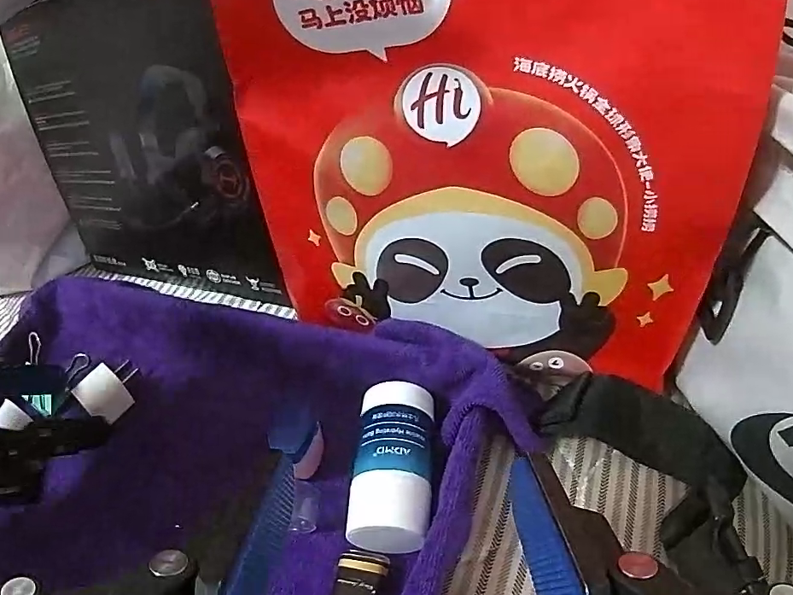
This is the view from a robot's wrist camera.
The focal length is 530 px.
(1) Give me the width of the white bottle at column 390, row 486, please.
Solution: About 3.3 centimeters
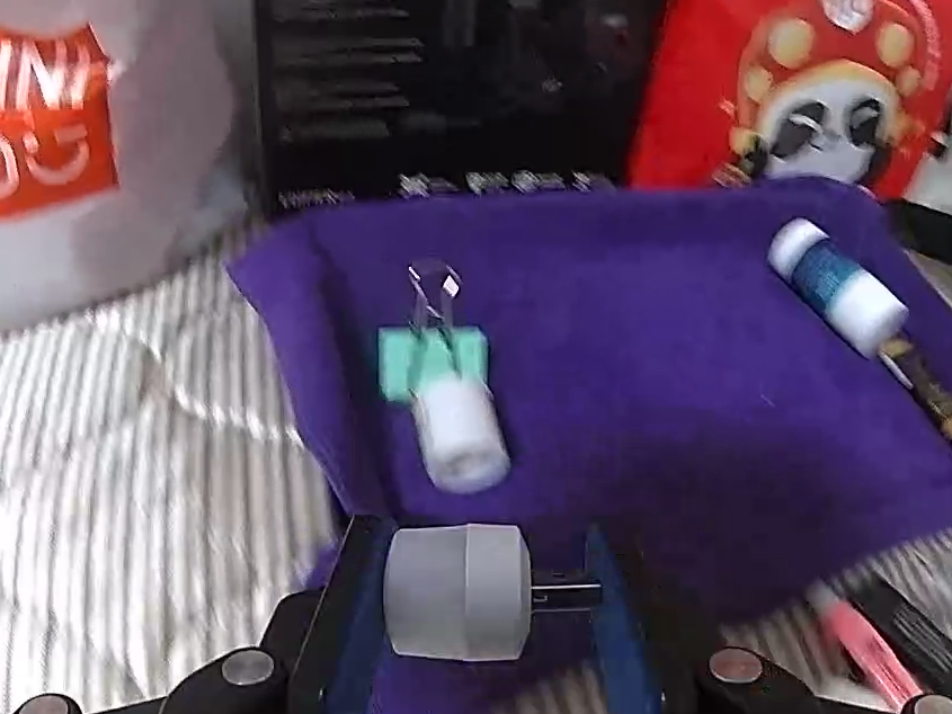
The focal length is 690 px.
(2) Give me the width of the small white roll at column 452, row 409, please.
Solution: About 2.8 centimeters
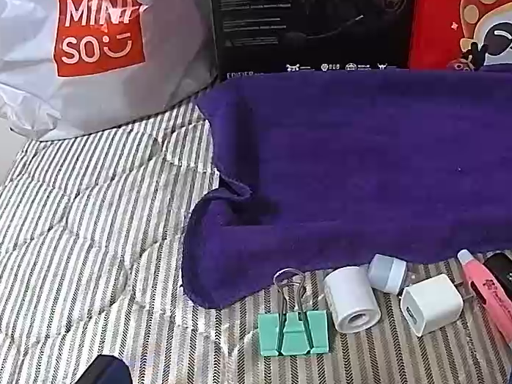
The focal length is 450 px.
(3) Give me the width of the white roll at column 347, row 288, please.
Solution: About 2.8 centimeters
